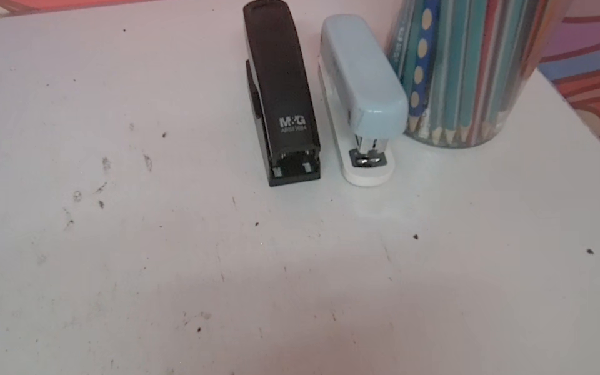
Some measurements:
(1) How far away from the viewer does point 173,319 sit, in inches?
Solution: 7 in.
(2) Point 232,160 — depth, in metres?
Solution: 0.25 m.
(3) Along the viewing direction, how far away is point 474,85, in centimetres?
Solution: 23 cm.
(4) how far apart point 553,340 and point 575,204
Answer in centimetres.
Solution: 8 cm.
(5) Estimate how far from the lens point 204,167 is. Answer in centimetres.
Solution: 24 cm.
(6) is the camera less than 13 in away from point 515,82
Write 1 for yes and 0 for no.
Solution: 1
